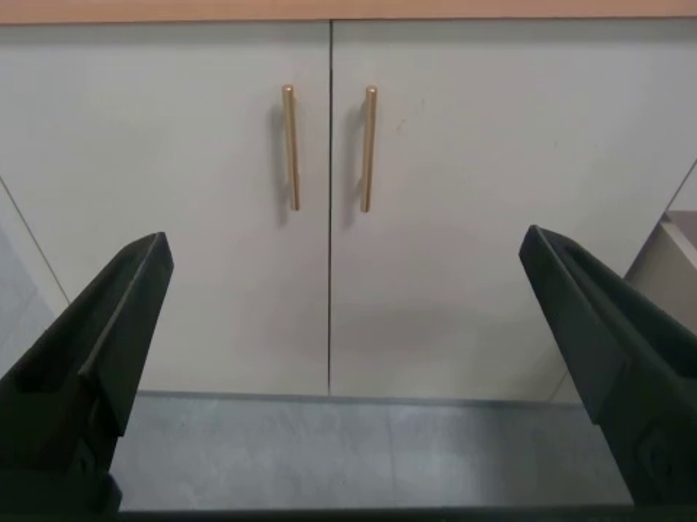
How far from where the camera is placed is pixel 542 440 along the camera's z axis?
0.898 m

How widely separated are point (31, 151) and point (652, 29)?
626 millimetres

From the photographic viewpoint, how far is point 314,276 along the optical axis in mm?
631

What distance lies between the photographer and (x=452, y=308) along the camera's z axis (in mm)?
675

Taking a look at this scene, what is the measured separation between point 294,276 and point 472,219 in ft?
0.785

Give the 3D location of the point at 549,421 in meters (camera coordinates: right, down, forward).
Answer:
(0.387, 0.312, 0.928)

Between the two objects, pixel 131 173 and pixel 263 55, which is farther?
pixel 131 173

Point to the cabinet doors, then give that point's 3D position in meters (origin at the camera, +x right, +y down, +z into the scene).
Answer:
(330,218), at (-0.023, -0.051, 0.567)

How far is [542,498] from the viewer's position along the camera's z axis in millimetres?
828

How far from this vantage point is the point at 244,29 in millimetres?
414

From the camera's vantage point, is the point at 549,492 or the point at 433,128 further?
the point at 549,492

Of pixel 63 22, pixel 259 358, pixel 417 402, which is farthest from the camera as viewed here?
pixel 417 402

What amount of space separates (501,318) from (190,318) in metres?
0.456

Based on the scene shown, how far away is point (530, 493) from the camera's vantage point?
833 millimetres

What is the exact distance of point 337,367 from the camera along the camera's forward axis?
78.0 centimetres

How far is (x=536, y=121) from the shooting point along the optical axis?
481 millimetres

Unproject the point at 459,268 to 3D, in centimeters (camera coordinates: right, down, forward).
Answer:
(14.2, 1.1, 62.1)

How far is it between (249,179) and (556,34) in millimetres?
329
